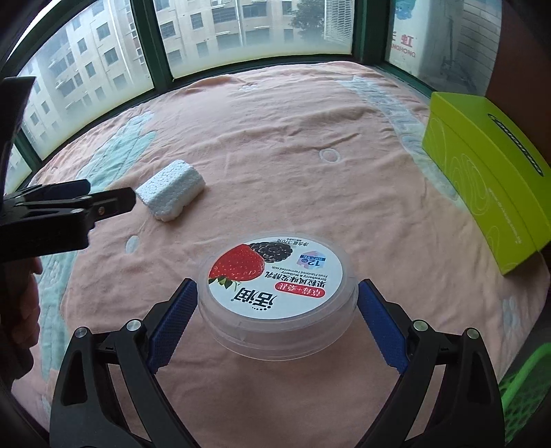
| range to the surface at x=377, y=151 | 9.0 inches. |
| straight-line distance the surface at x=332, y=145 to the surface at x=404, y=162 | 3.6 inches. |
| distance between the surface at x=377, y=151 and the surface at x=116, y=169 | 15.0 inches. |
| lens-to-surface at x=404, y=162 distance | 8.5 inches. |
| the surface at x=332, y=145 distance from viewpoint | 9.3 inches. |
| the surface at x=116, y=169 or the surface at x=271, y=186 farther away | The surface at x=116, y=169. |
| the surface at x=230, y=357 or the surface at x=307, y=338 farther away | The surface at x=230, y=357. |
